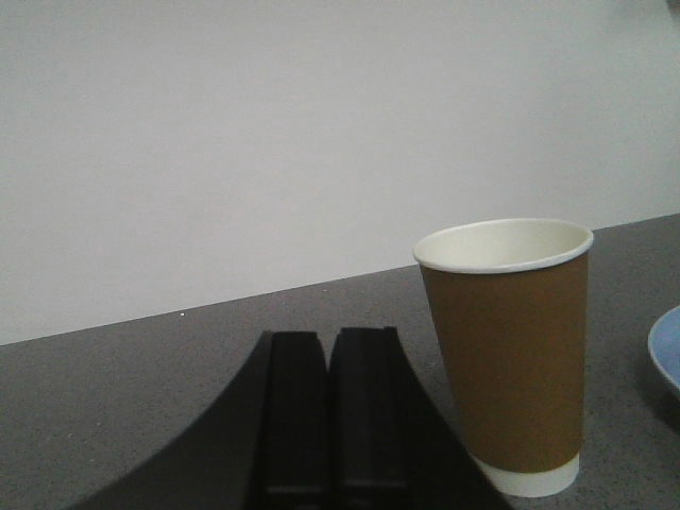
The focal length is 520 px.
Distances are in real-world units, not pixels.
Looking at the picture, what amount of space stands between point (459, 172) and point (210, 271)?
35.0cm

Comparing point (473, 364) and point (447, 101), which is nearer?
point (473, 364)

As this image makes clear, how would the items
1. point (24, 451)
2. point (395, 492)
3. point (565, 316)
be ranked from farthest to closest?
point (24, 451), point (565, 316), point (395, 492)

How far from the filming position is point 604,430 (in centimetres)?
31.8

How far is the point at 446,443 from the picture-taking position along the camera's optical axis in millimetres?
80

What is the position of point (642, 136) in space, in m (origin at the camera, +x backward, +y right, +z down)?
(-0.699, 0.414, -0.128)

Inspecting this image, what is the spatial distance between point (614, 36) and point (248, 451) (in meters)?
0.758

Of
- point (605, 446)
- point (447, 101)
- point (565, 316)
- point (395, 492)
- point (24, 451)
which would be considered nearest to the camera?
point (395, 492)

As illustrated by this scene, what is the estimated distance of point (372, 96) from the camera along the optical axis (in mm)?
660

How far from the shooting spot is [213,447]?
0.241ft

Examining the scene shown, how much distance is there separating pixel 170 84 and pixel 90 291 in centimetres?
28.2

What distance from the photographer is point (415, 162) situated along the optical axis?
68.1 cm

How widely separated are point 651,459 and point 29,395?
1.688 ft

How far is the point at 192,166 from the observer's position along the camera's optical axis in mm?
657

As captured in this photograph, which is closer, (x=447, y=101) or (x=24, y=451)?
(x=24, y=451)

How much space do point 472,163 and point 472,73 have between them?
0.112 meters

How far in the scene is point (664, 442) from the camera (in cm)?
30.0

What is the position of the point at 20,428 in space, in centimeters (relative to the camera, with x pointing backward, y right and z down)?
(-44.6, -26.0, 16.5)

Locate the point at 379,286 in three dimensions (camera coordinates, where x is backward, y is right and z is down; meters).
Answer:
(-0.642, 0.063, 0.065)

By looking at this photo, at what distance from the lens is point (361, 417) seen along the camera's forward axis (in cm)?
8.5

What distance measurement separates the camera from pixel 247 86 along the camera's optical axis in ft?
2.113

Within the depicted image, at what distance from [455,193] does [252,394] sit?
63.7 centimetres

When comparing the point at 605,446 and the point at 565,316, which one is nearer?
the point at 565,316
